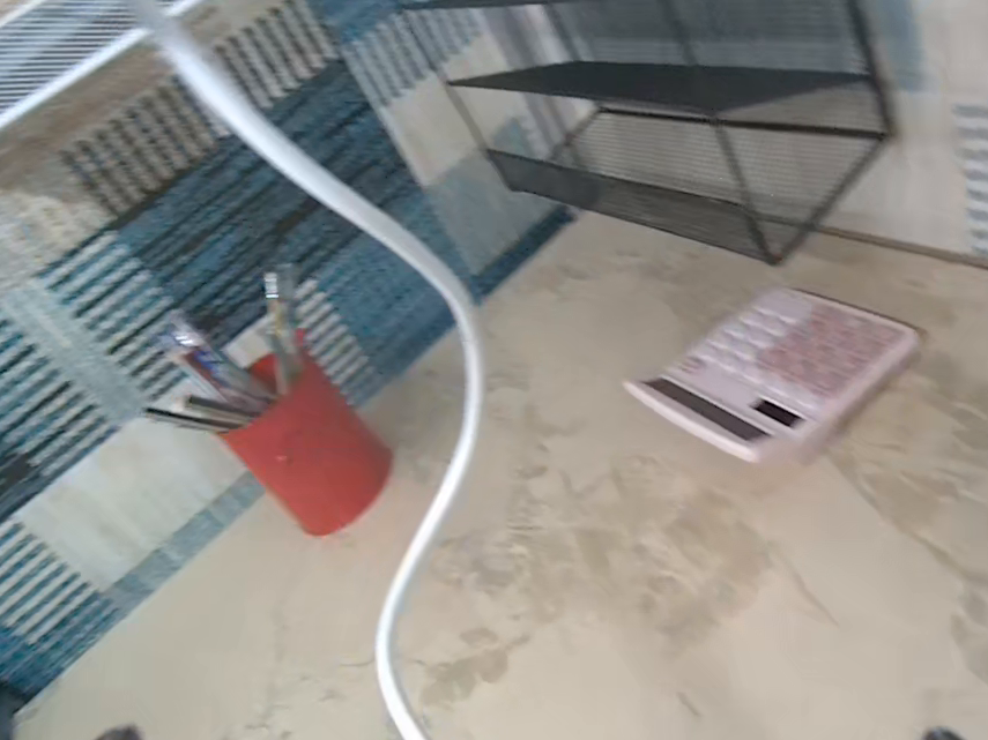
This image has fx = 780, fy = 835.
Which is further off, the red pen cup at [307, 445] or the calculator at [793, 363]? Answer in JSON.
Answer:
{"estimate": "red pen cup"}
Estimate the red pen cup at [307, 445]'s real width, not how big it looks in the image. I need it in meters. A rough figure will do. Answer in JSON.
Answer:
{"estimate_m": 0.11}
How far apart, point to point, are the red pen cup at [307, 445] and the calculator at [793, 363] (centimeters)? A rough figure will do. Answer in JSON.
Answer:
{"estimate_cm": 35}
